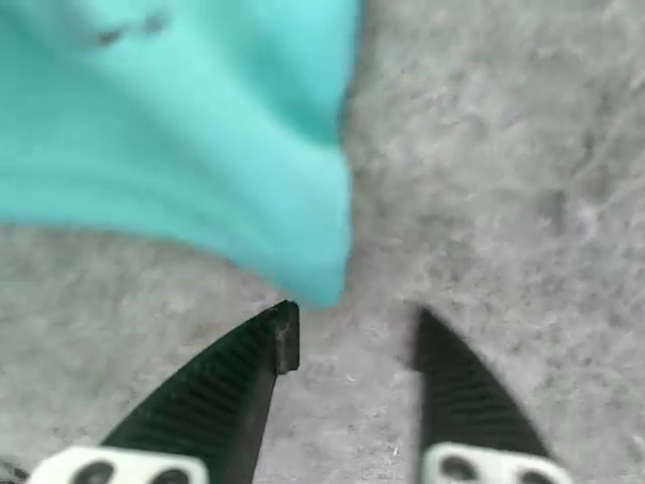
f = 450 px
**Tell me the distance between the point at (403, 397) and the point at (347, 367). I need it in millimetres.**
24

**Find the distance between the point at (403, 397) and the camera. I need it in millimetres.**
153

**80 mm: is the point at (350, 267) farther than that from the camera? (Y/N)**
Y.

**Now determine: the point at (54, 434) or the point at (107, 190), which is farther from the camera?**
point at (54, 434)

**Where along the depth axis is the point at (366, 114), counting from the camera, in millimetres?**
97

